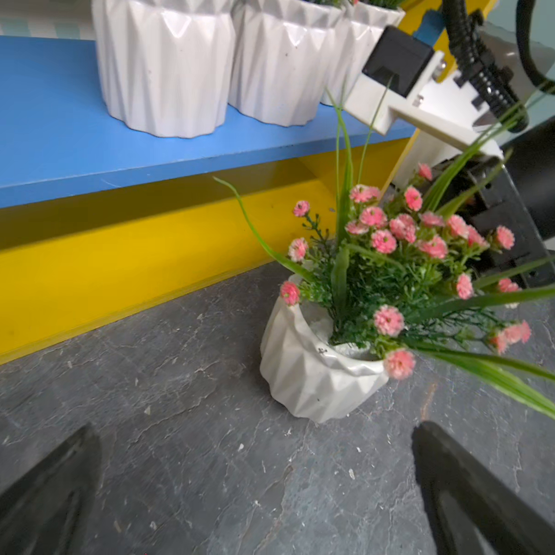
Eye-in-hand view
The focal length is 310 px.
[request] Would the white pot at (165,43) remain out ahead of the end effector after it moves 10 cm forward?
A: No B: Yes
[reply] B
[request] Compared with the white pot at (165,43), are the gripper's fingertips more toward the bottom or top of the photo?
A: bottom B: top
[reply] A
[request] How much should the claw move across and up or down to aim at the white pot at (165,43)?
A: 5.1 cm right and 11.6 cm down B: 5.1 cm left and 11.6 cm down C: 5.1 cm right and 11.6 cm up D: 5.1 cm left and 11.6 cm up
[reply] D
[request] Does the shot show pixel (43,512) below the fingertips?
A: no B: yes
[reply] B
